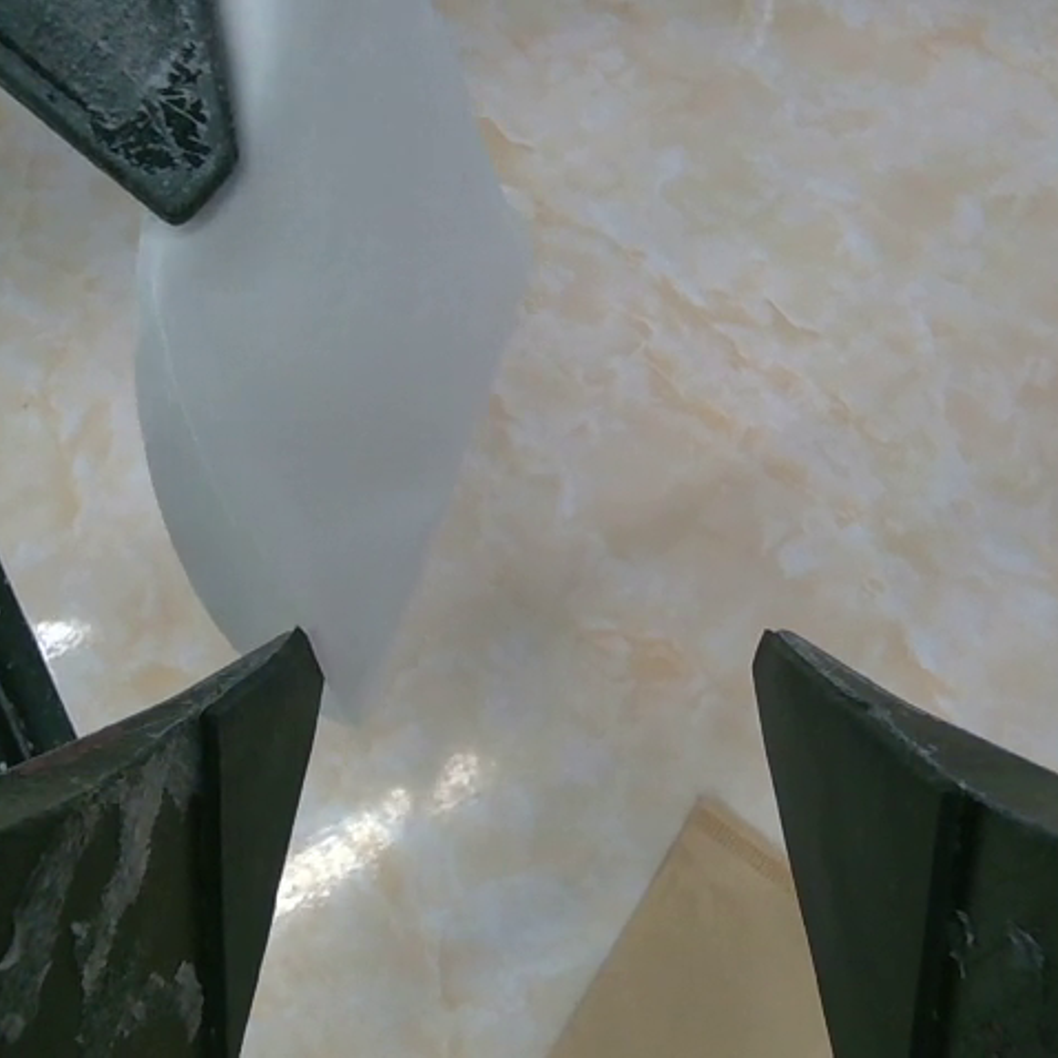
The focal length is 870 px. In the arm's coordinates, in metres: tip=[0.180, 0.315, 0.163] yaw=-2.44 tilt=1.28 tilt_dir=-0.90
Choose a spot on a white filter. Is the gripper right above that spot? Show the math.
White filter: at (330, 310)
Where the gripper would land: (503, 773)
Gap right in the image: about -0.033 m
Gap up in the image: about 0.040 m
Image right, in the arm's axes = (cos(yaw), sin(yaw)) = (cos(-2.44), sin(-2.44)) = (-0.764, -0.645)
Image up, in the arm's axes = (-sin(yaw), cos(yaw)) = (0.645, -0.764)
Move = gap right * image right + gap up * image up = -0.033 * (-0.764, -0.645) + 0.040 * (0.645, -0.764) = (0.051, -0.009) m
New position = tip + move = (0.180, 0.315) + (0.051, -0.009) = (0.231, 0.306) m
Distance to move = sqrt(0.051^2 + (-0.009)^2) = 0.052 m
Lined up (within 0.02 m)? 0.052 >= 0.02, so no
